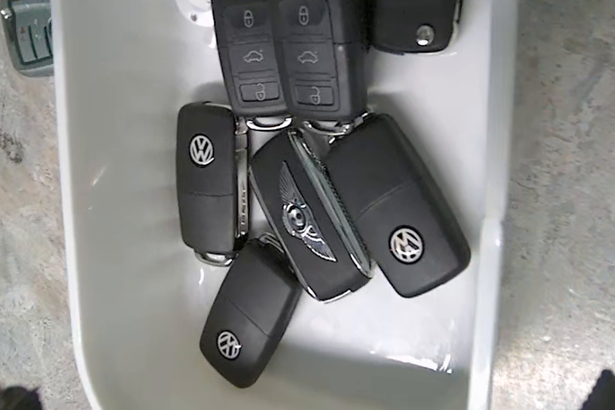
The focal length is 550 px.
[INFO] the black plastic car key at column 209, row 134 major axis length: 7cm
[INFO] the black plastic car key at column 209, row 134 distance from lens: 24cm
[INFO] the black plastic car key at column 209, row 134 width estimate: 3cm
